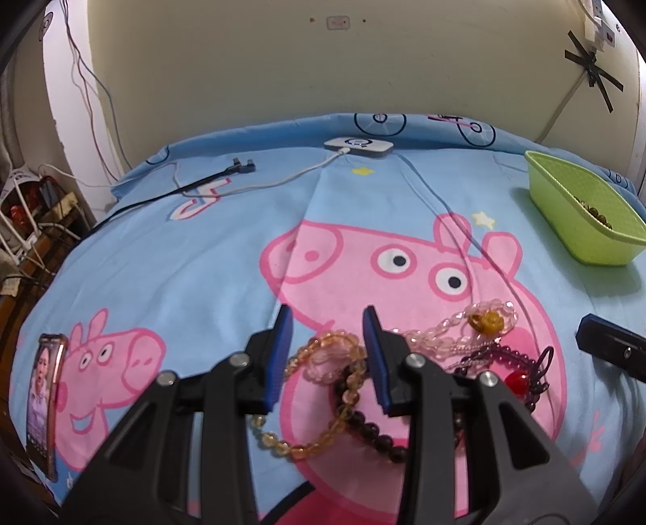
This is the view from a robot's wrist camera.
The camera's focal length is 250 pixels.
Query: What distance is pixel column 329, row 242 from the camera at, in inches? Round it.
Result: 8in
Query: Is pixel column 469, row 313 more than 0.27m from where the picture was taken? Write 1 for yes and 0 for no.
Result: 0
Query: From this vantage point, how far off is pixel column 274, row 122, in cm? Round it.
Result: 37cm
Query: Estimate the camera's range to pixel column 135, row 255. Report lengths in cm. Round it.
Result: 22cm
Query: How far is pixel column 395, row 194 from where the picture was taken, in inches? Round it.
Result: 10in
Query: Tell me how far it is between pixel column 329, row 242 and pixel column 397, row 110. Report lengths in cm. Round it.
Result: 28cm
